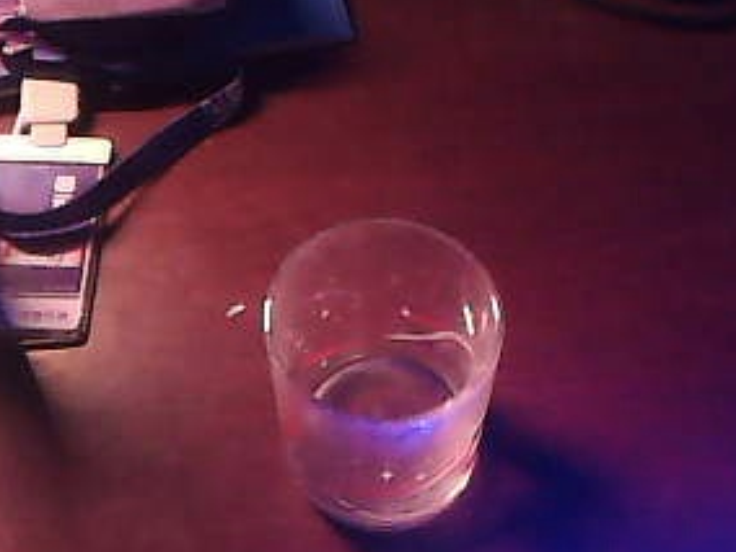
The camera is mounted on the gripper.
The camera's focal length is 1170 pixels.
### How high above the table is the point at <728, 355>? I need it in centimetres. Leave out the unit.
0.0

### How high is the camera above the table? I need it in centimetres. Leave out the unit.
42.7

